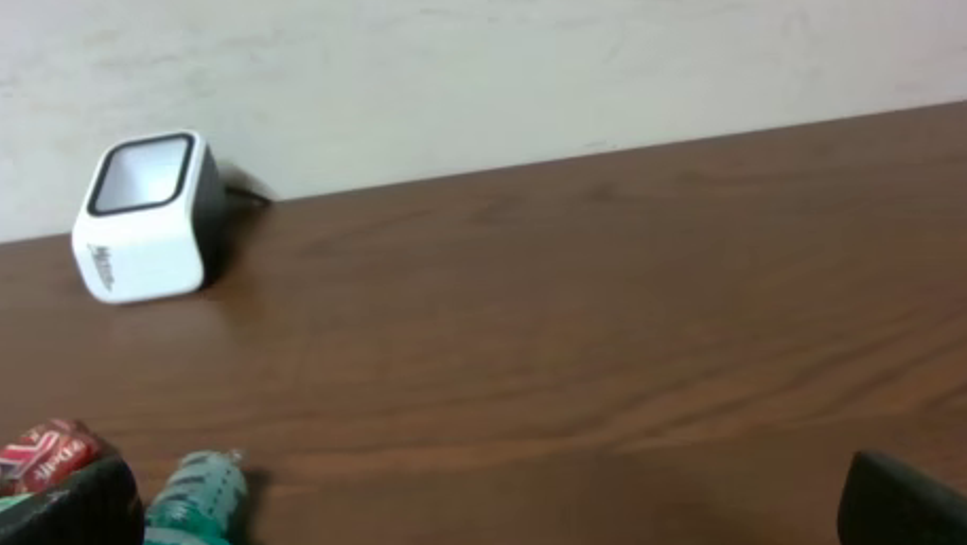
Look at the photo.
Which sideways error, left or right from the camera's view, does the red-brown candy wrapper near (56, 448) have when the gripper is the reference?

left

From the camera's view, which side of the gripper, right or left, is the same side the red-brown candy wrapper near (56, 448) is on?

left

